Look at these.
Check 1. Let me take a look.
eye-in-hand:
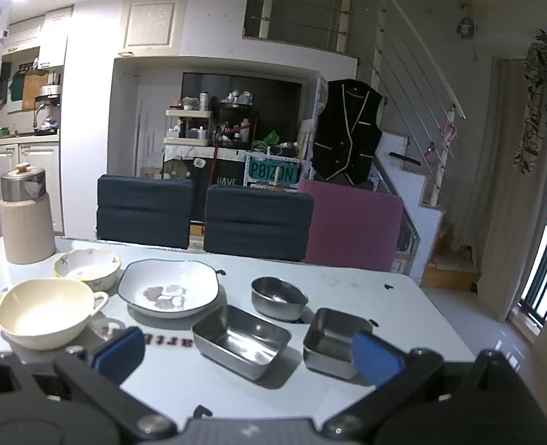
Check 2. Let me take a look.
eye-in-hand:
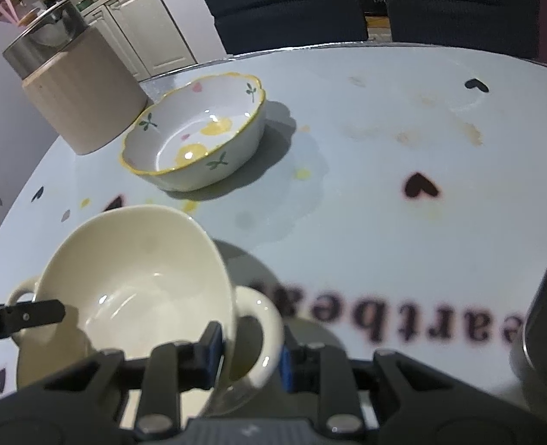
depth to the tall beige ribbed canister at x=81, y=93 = 0.33 m
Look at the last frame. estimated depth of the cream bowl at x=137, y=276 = 0.20 m
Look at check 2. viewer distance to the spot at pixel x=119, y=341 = 0.18 m
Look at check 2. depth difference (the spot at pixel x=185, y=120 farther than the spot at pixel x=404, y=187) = 0.10 m
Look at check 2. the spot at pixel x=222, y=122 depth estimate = 0.32 m
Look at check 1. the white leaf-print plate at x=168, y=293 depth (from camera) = 0.57 m
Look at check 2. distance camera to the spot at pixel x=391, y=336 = 0.18 m
